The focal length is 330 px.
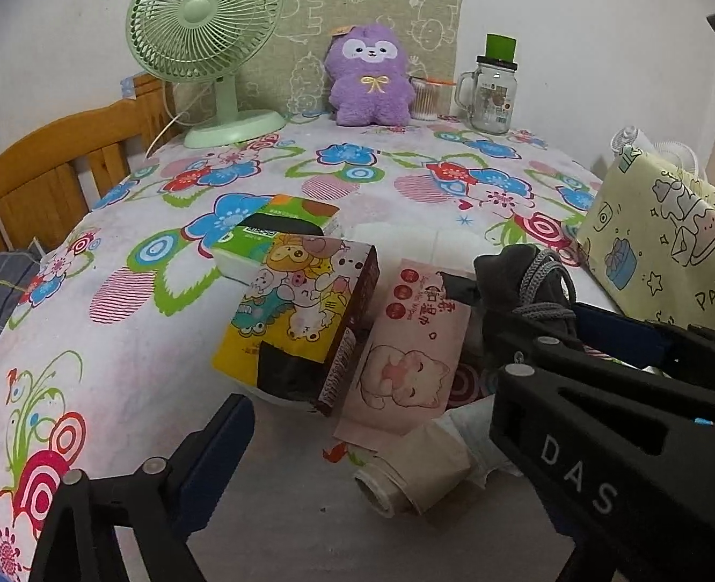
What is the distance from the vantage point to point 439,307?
14.4cm

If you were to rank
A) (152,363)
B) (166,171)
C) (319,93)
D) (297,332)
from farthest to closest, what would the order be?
(319,93)
(166,171)
(152,363)
(297,332)

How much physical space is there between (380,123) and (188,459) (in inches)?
20.72

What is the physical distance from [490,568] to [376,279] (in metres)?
0.131

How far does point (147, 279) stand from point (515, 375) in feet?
0.739

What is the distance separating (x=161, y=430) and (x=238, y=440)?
6.4 cm

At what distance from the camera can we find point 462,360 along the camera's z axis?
149mm

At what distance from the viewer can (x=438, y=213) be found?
256mm

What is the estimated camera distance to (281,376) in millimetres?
117

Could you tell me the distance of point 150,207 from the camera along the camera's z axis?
0.279 m

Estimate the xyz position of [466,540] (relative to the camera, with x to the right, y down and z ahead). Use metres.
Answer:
(0.037, 0.089, 0.088)

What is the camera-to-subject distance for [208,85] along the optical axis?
1.653 feet

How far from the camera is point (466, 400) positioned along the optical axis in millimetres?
134

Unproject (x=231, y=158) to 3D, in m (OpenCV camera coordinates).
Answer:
(-0.160, -0.167, 0.372)

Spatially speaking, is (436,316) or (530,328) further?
(436,316)

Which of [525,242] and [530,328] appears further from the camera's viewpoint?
[525,242]

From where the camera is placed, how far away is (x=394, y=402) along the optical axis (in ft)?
0.409

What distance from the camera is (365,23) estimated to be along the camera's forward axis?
46.6 centimetres

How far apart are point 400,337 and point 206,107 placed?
638mm

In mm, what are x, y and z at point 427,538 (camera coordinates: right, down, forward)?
(23, 87, 90)

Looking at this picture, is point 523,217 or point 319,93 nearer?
point 523,217

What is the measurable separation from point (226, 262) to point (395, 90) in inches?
16.74

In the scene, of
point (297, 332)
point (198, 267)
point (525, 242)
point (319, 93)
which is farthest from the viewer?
point (319, 93)
